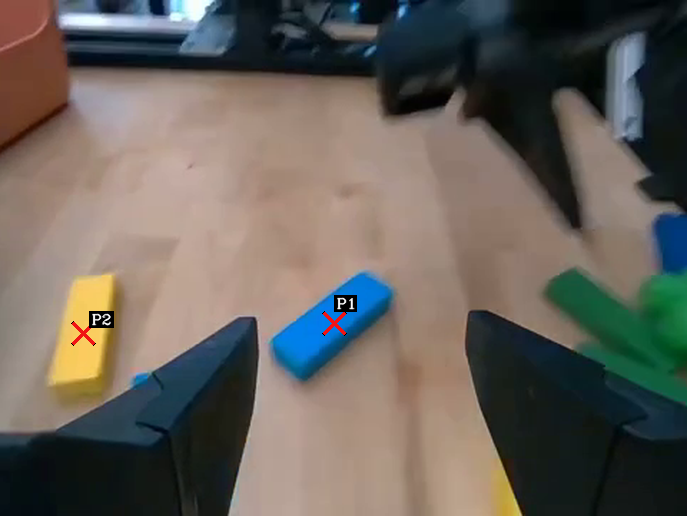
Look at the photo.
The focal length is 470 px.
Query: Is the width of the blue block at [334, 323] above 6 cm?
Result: no
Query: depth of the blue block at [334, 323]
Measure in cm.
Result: It's about 25.0 cm away.
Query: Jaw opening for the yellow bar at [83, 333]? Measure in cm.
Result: Somewhere near 2.9 cm.
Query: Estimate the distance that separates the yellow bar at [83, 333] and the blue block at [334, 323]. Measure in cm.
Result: roughly 13.1 cm
